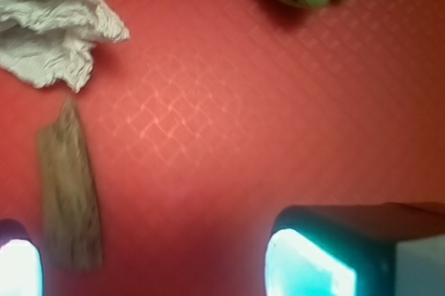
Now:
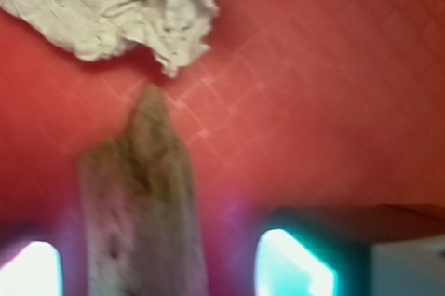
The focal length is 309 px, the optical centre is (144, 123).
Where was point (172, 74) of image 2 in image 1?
[77, 92]
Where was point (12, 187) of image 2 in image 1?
[6, 152]
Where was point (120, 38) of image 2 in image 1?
[53, 76]
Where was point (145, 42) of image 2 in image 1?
[62, 77]
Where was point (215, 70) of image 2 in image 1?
[105, 87]
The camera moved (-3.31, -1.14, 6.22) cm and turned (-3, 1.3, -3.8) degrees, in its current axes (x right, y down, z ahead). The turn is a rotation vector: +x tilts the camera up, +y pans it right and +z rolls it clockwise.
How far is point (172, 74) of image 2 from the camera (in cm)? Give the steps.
Match in image 1: (77, 92)
Lens distortion: small
Without the rotation = (77, 92) rotated by (3, -1.3, 3.8) degrees = (72, 71)
Disparity in x = 72 - 172 = -100 px
Pixels from centre = 72 - 144 = -72 px
Depth = (focal length * move right - pixels from centre * move ahead) / disparity = (309 * (-3.31) - (-72) * 6.22) / (-100) = (-1022.79 - (-447.84)) / (-100) = -574.95 / (-100) = 5.7 cm
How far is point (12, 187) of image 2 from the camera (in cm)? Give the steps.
Match in image 1: (6, 152)
Lens distortion: small
Without the rotation = (6, 152) rotated by (3, -1.3, 3.8) degrees = (-3, 126)
Disparity in y = 126 - 187 = -61 px
Pixels from centre = 126 - 123 = 3 px
Depth = (focal length * move down - pixels from centre * move ahead) / disparity = (309 * (-1.14) - 3 * 6.22) / (-61) = (-352.26 - 18.66) / (-61) = -370.92 / (-61) = 6.1 cm
